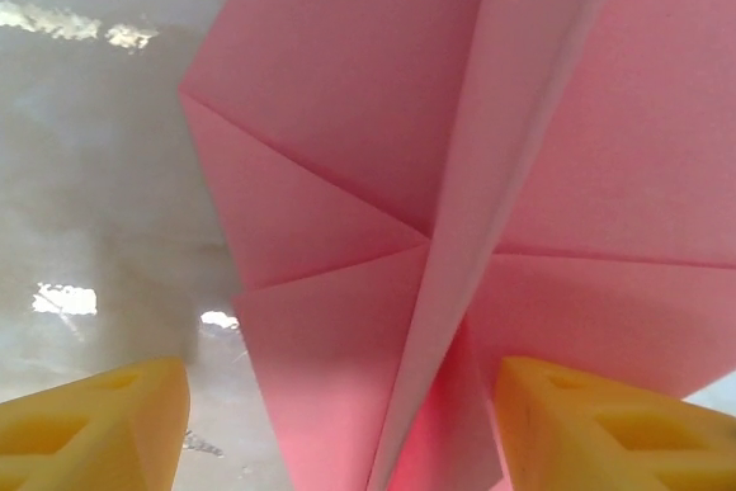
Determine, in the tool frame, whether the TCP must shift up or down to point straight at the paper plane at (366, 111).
up
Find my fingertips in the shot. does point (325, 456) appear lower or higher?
Lower.
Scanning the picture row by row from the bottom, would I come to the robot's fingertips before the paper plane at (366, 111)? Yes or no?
Yes.
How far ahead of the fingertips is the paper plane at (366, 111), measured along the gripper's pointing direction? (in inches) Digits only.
0.5
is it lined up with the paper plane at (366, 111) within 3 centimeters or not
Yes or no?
No.
